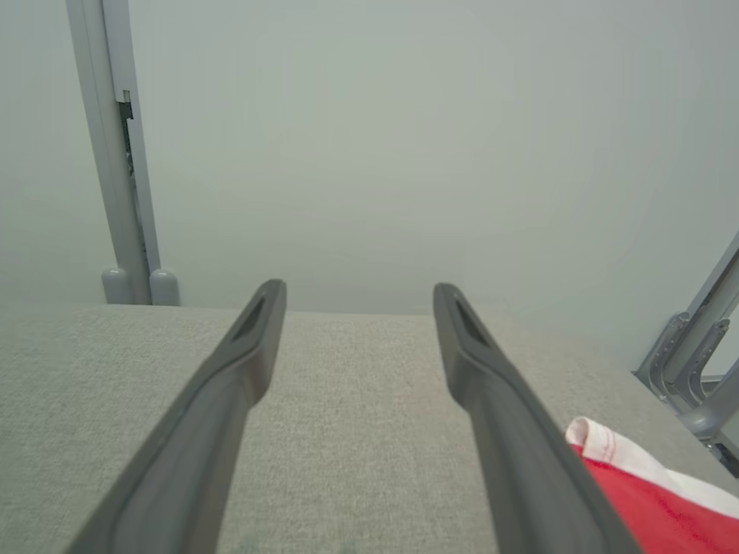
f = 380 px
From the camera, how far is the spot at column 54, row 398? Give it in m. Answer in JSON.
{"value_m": 0.228}
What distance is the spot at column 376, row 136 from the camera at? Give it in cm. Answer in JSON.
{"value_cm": 50.9}
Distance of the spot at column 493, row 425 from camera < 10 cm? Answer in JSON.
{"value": true}
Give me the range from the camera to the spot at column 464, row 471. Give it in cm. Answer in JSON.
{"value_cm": 22.8}
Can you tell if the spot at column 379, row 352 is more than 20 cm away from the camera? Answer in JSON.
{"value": true}
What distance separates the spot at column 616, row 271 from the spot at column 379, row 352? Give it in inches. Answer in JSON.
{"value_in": 20.8}
